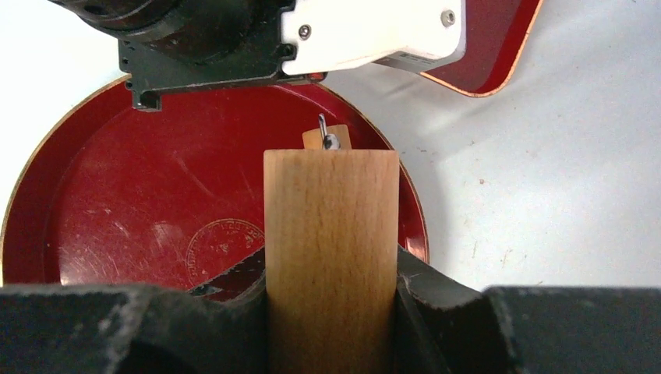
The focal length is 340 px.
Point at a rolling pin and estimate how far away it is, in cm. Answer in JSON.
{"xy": [331, 188], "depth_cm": 7.9}
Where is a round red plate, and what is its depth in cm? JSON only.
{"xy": [136, 206], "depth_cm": 25.6}
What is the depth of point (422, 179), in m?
0.274
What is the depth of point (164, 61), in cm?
15.0
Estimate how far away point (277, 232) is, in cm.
8.3
